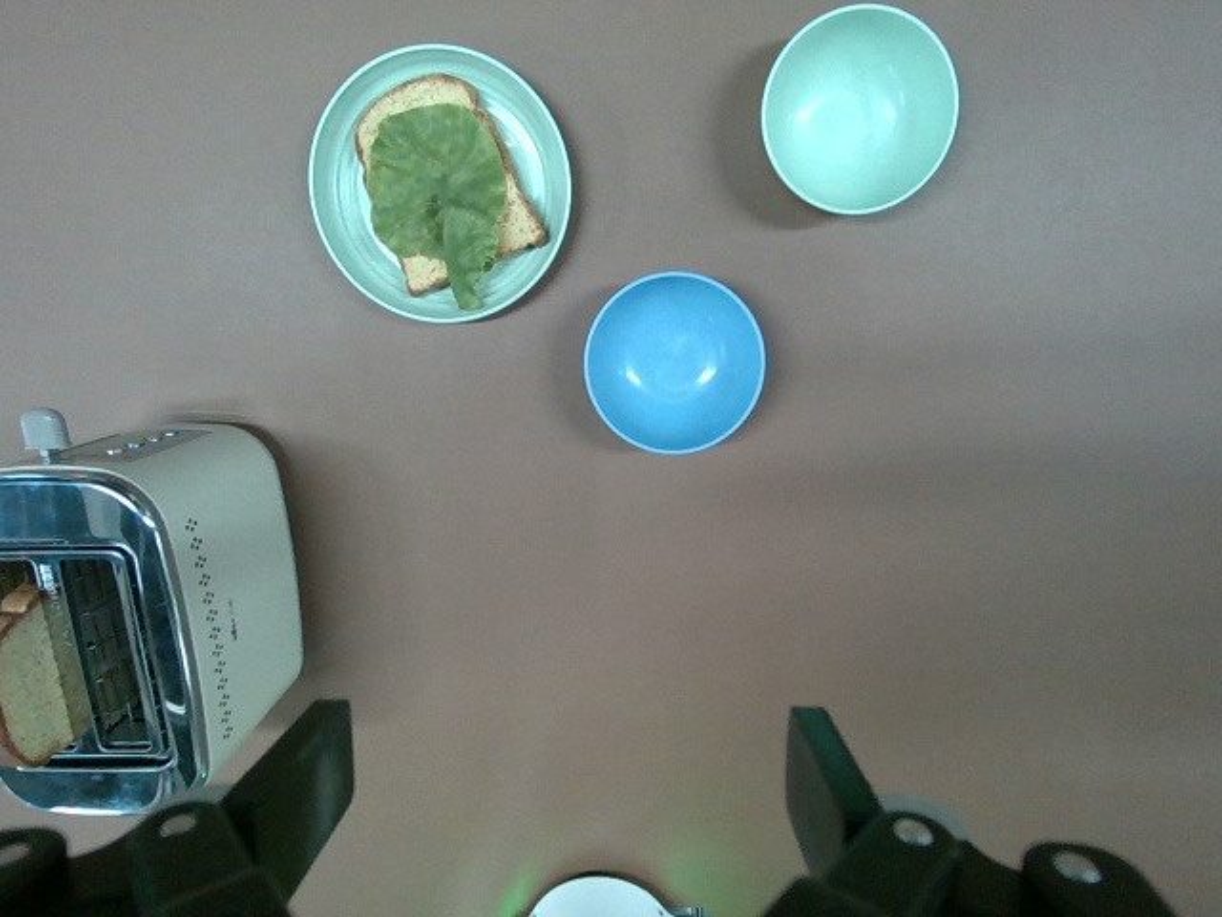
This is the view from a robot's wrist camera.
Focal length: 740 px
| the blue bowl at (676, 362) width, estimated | 0.135 metres. |
